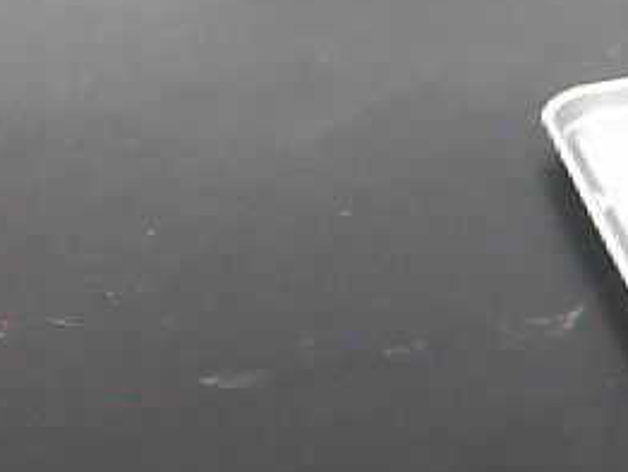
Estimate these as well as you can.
depth from camera for the spot at pixel (39, 17)
Measure in cm. 54.9
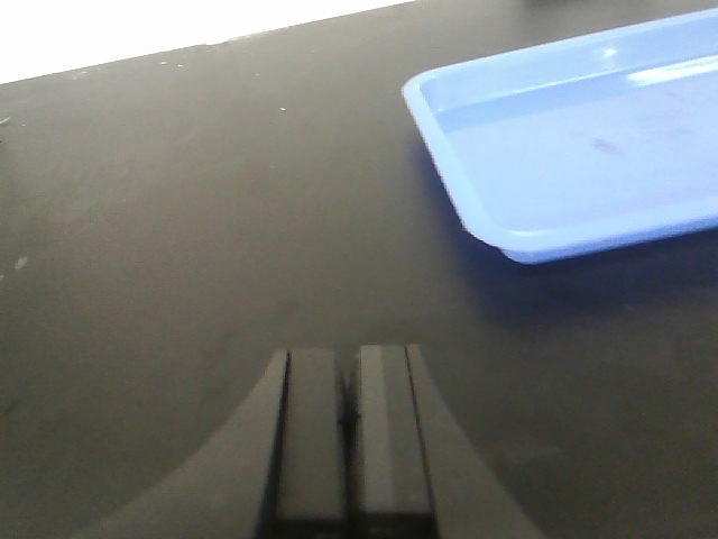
depth from camera for the spot at pixel (257, 481)
Measure in cm. 7.1
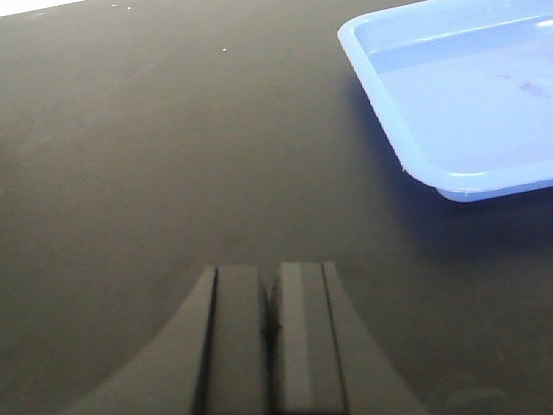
depth from camera for the spot at pixel (492, 20)
Measure in cm. 44.4
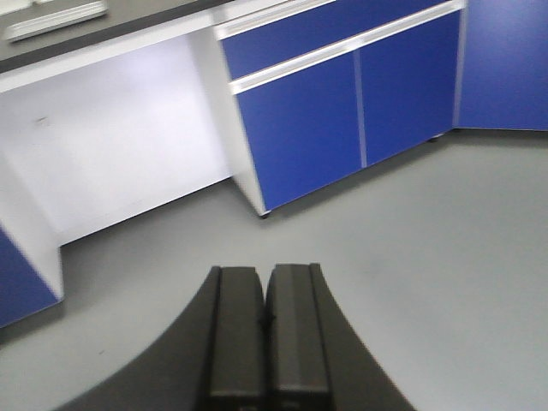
depth from camera for the spot at pixel (431, 288)
Measure in cm. 109.5
